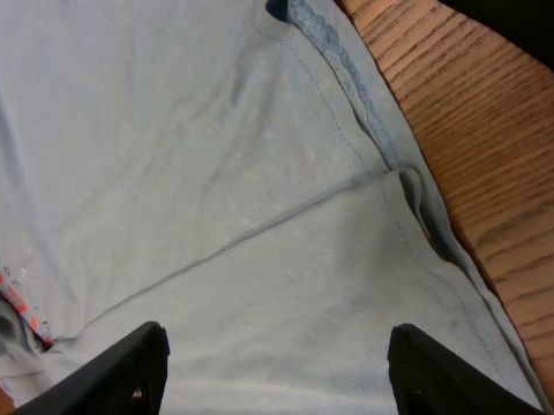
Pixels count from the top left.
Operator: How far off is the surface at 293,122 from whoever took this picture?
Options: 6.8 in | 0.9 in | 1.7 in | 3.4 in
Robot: 6.8 in
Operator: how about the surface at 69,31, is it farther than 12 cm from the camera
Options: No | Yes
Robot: Yes
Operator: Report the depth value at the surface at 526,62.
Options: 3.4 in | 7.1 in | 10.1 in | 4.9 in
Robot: 4.9 in
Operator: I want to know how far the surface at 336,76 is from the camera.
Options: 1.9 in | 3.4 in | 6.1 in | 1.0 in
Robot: 6.1 in
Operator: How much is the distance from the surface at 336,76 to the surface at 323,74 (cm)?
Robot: 0.6 cm
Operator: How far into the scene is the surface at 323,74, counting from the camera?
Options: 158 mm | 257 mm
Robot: 158 mm
